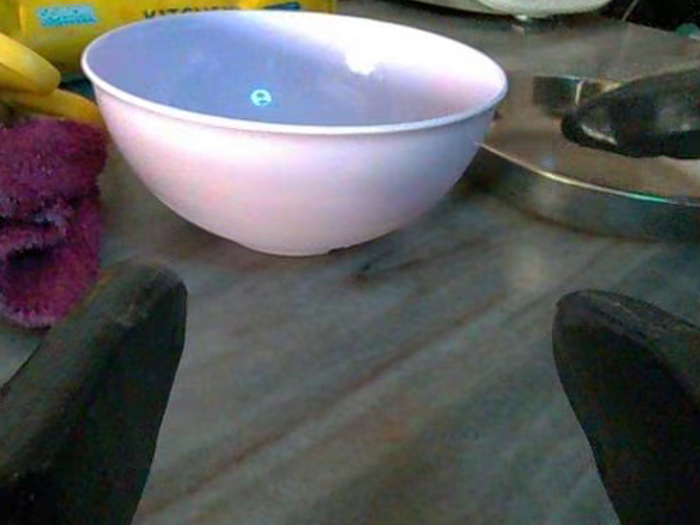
### Need depth of the point at 502,406 from the camera.
roughly 148mm

### Along the viewing direction, how far away is the point at 651,180?
roughly 270mm

### Is the point at 197,228 nearer the camera than the point at 400,372, or is it the reverse?
the point at 400,372

### The point at 514,327 vs the point at 523,34: is the first one farther from the camera? Return a boolean.
false

### Camera distance of the point at 119,216?
roughly 198mm

